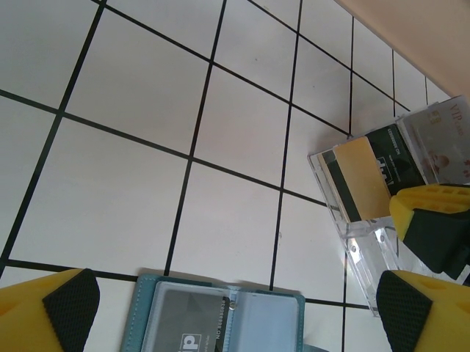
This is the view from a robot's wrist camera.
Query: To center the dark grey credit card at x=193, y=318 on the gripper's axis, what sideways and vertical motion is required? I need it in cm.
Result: 3.1 centimetres left and 11.1 centimetres down
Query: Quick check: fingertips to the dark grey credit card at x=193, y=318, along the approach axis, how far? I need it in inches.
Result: 2.8 inches
